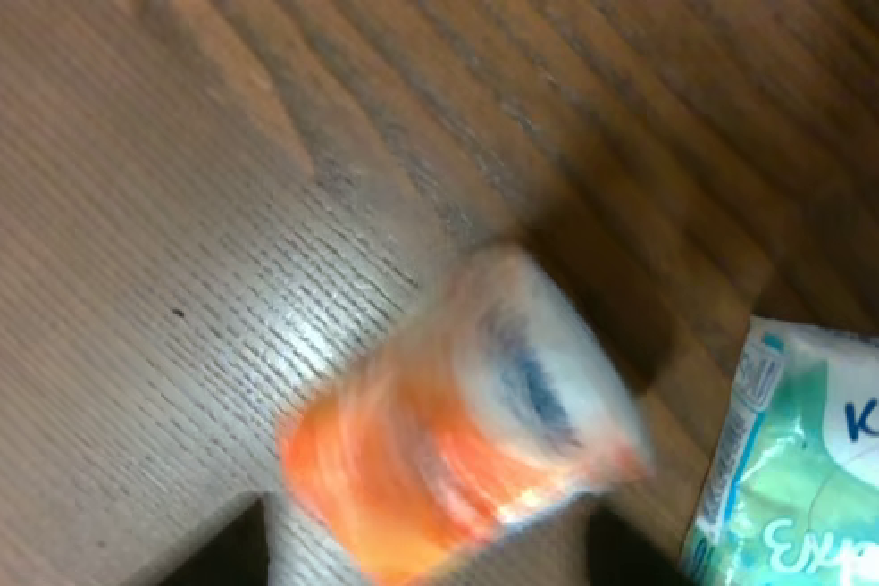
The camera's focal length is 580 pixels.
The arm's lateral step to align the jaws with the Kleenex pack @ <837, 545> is 0.08 meters right.
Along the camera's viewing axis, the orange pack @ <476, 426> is 0.11 meters out.
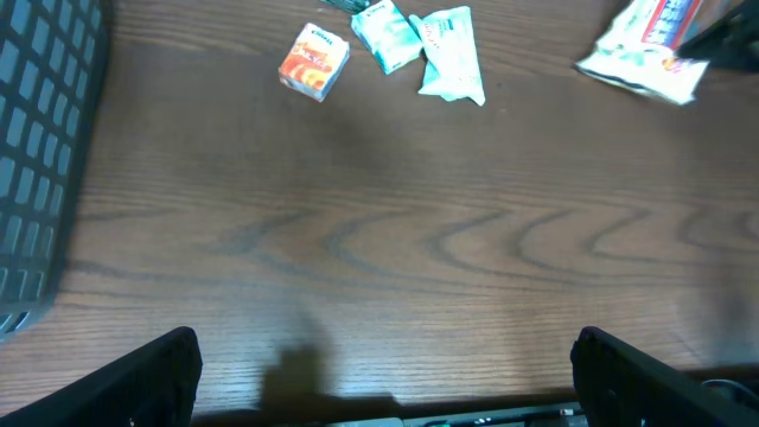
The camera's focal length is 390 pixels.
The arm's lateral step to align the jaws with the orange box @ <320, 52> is 0.07 meters left.
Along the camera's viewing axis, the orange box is 0.42 meters out.
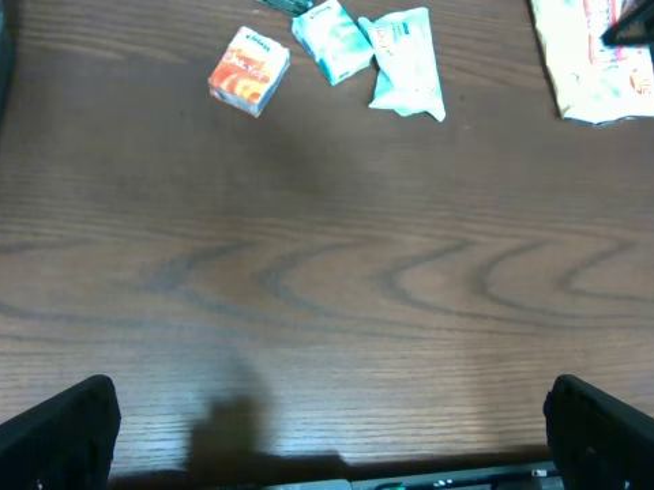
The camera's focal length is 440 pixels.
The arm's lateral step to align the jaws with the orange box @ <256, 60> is 0.07 meters left.
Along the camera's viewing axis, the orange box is 0.42 meters out.
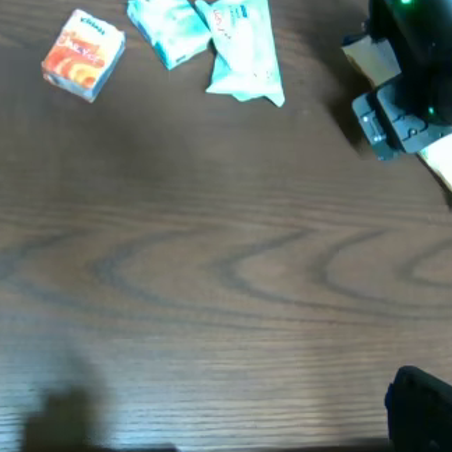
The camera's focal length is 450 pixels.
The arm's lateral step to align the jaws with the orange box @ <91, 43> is 0.07 meters left.
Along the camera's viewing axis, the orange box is 0.42 meters out.
